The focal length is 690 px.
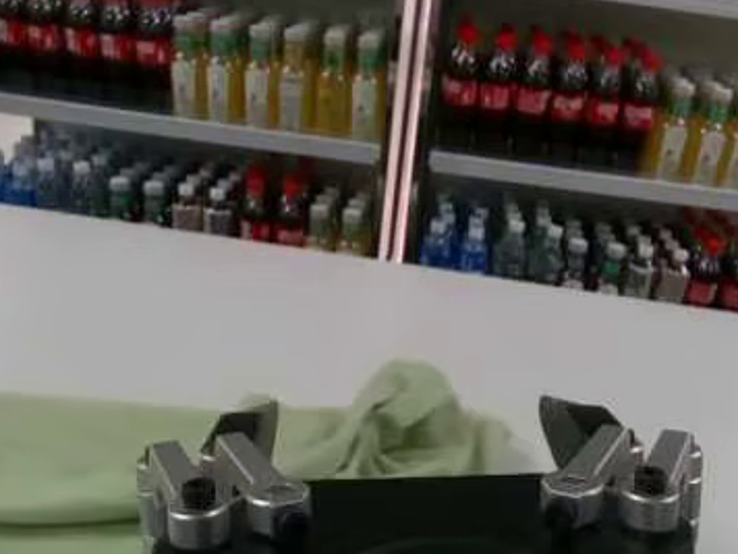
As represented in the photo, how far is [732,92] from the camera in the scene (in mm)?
1321

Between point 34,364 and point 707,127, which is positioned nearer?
point 34,364

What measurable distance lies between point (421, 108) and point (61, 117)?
28.80 inches

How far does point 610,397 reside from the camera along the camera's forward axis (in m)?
0.44

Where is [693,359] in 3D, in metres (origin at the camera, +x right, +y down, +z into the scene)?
(0.252, 0.064, 0.508)

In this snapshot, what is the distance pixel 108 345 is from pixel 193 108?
1.08 meters

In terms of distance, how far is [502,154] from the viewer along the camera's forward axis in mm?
1391

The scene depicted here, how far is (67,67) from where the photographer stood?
4.738ft

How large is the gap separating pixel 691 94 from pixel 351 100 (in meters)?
0.67

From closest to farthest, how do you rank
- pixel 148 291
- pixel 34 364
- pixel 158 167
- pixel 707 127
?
pixel 34 364
pixel 148 291
pixel 707 127
pixel 158 167

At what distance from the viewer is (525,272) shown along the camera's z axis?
4.804 ft

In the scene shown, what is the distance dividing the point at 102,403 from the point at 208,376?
0.06 metres

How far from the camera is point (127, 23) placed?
1.40 meters

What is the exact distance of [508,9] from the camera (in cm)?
155.4

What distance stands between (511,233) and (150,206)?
30.43 inches

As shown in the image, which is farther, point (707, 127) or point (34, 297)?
point (707, 127)

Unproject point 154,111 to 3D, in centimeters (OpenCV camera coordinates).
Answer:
(-43.0, -33.2, 143.6)

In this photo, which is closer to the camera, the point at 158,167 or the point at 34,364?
the point at 34,364

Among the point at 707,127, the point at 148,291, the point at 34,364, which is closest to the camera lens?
the point at 34,364

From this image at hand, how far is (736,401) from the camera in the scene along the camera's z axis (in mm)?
455

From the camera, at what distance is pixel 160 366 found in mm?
424

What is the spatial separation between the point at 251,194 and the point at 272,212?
0.192 feet

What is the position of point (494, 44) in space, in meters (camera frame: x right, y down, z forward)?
(0.250, -0.458, 1.361)
